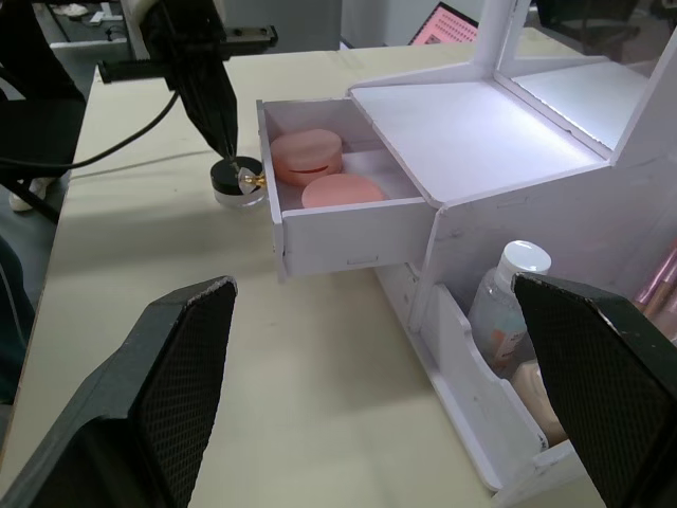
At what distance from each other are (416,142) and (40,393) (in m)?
0.286

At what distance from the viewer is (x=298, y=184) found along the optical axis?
29.8cm

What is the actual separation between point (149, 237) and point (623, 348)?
0.367 m

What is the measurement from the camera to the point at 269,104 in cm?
30.6

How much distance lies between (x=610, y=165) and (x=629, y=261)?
0.278 feet

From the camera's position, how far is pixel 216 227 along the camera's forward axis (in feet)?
1.235

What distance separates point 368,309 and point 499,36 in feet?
0.781

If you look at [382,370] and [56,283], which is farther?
[56,283]

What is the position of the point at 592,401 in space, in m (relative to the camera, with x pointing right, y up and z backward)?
(0.044, -0.027, -0.073)

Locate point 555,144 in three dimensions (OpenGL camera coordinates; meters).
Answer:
(0.138, 0.068, -0.267)

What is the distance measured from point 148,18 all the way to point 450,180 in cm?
21.1

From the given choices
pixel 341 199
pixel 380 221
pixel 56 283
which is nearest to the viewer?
pixel 380 221

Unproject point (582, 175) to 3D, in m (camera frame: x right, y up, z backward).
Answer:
(0.134, 0.042, -0.231)

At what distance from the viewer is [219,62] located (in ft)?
0.929

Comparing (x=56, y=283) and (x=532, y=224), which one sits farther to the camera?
(x=56, y=283)

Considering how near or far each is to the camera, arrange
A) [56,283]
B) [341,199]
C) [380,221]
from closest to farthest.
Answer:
[380,221]
[341,199]
[56,283]

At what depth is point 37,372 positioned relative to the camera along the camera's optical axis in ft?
0.879

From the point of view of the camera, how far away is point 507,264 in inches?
7.97

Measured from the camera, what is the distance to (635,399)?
6.2cm

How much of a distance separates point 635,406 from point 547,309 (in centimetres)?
2.7

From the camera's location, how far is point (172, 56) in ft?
0.882

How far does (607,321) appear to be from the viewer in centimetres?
6.9

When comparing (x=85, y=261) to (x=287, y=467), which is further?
(x=85, y=261)
